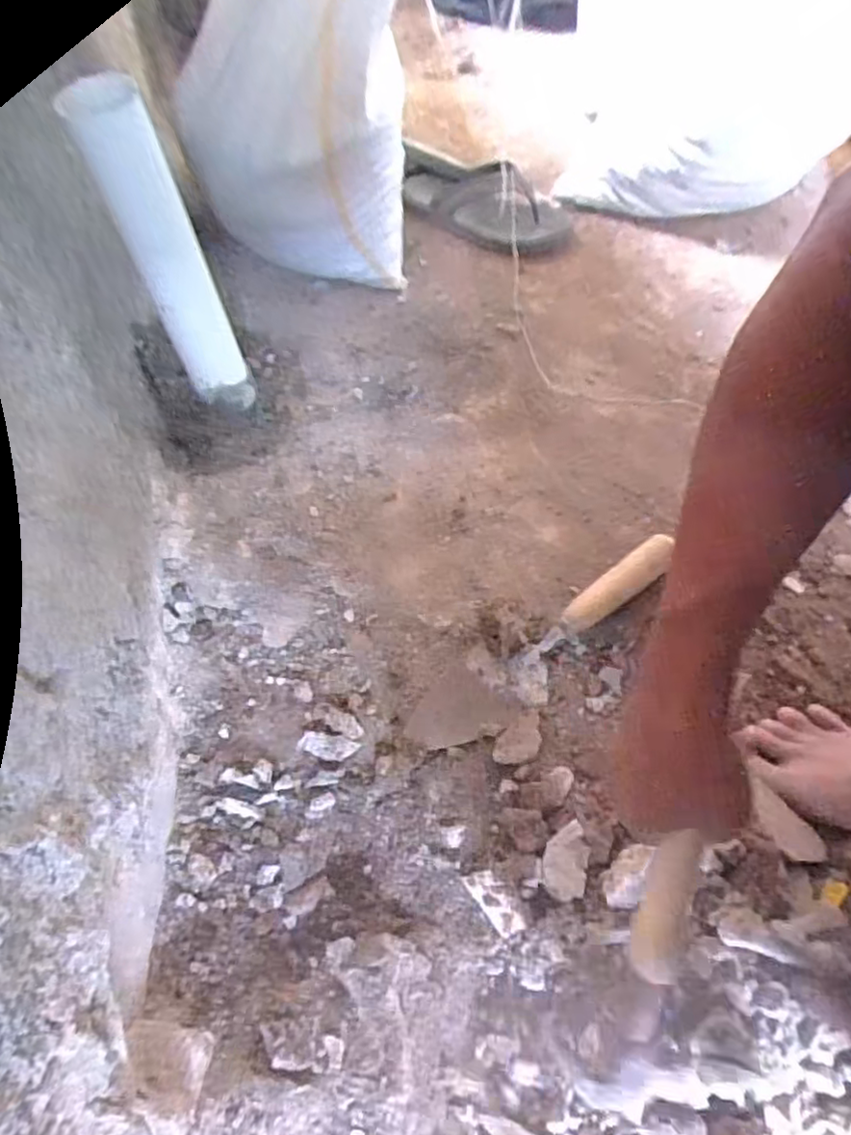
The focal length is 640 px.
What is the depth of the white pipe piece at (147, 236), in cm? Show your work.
Edge pixels: (84, 77), (249, 409)
Physical size ≈ 34.0 cm
Size in the image = √((249 − 84)² + (409 − 77)²) = 371 px
Depth = focal length × physical size ÷ size in the image = 640 × 34.0 ÷ 371 = 58.7 cm
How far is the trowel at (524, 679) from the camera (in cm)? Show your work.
Edge pixels: (406, 736), (671, 556)
Physical size ≈ 30.4 cm
Size in the image = √((671 − 406)² + (736 − 556)²) = 320 px
Depth = focal length × physical size ÷ size in the image = 640 × 30.4 ÷ 320 = 60.8 cm
